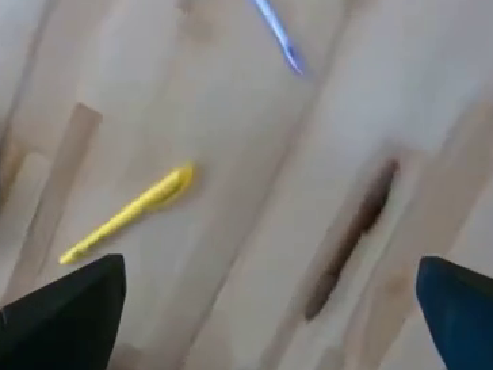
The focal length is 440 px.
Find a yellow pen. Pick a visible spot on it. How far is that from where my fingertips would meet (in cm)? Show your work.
Where the fingertips would meet: at (273, 274), depth ≈ 11.0 cm
Yellow pen: at (172, 186), depth ≈ 33.8 cm
Ahead = object depth - fingertip depth = 33.8 - 11.0 = 22.8 cm
Right of the fingertips ≈ -5.6 cm
Down from the fingertips ≈ -2.8 cm
Straight-line distance = √(ahead² + right² + down²) = √(22.8² + (-5.6)² + (-2.8)²) = 23.6 cm
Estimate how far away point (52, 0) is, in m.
0.332
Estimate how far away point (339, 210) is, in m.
0.333
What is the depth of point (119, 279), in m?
0.105
